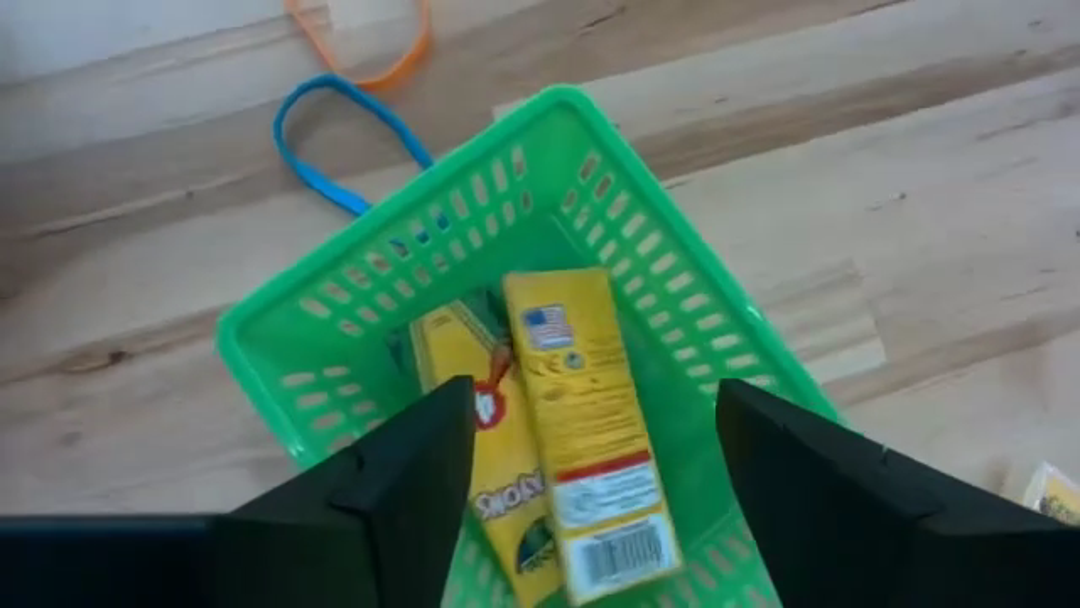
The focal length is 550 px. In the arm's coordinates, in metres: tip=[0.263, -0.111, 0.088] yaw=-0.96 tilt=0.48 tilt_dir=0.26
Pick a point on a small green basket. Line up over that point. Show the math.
Small green basket: at (508, 222)
Where the gripper would land: (544, 390)
Gap right in the picture: about -0.009 m
Gap up in the picture: about 0.055 m
Picture right, in the arm's axes = (cos(yaw), sin(yaw)) = (cos(-0.96), sin(-0.96)) = (0.574, -0.819)
Picture up, in the arm's axes = (-sin(yaw), cos(yaw)) = (0.819, 0.574)
Move = gap right * picture right + gap up * picture up = -0.009 * (0.574, -0.819) + 0.055 * (0.819, 0.574) = (0.040, 0.039) m
Goal = tip + move = (0.263, -0.111) + (0.040, 0.039) = (0.303, -0.072) m
Length of the move = sqrt(0.040^2 + 0.039^2) = 0.056 m
Lined up before moving (within 0.02 m)? 0.056 >= 0.02, so no
